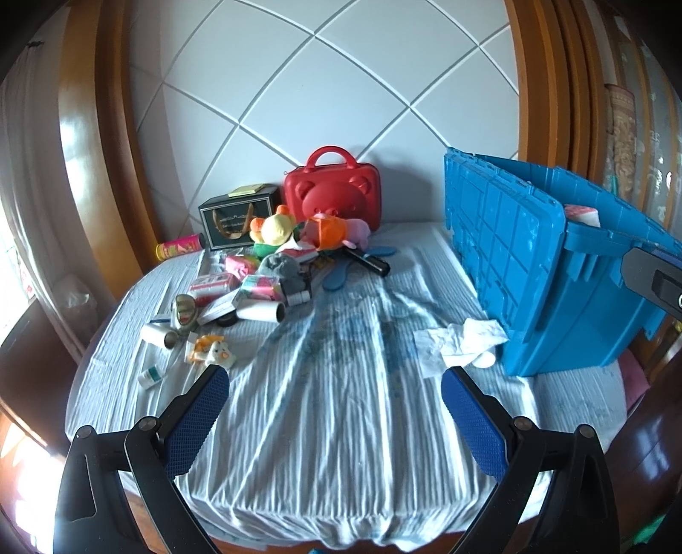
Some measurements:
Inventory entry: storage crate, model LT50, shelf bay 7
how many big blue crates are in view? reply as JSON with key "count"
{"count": 1}

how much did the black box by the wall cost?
Can't tell the black box's price from a photo.

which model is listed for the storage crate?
LT50

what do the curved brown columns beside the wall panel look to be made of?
They look like varnished wood.

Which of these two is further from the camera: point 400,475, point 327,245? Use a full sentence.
Depth comparison of point 400,475 and point 327,245: the farther is point 327,245.

